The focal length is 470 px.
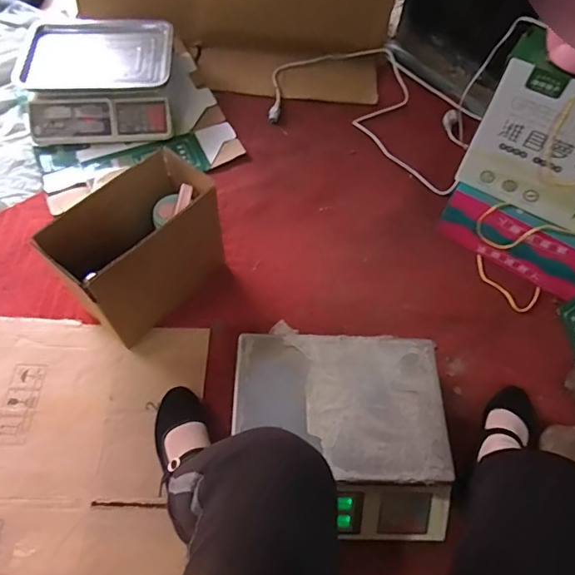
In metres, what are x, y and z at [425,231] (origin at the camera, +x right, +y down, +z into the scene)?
(0.314, -0.127, 1.069)

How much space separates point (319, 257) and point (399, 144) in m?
0.415

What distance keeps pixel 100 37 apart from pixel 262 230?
0.694 metres

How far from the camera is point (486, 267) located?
1013 millimetres

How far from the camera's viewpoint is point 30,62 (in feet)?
3.691

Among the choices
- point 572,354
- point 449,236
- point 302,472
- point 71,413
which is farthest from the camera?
point 449,236

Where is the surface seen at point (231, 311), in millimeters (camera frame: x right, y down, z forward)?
(-109, 47, 915)

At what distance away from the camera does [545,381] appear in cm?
87.6

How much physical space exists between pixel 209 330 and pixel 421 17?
1.098 metres

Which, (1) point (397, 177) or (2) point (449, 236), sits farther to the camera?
(1) point (397, 177)

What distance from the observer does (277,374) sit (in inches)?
30.28

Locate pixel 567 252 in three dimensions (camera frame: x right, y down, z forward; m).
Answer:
(0.531, -0.066, 0.893)

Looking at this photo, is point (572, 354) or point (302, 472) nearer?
point (302, 472)

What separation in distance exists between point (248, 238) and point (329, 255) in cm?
18.4

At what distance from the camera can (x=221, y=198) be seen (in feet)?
3.551

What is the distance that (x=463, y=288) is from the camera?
3.230 ft

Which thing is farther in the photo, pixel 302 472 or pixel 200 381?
pixel 200 381

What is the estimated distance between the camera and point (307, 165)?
3.849 ft

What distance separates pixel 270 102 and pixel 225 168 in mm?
262

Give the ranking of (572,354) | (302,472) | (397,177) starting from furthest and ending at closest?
(397,177) > (572,354) > (302,472)

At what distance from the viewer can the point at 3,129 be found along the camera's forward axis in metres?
1.202

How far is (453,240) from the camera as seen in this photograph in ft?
3.448

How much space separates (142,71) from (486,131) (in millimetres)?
819
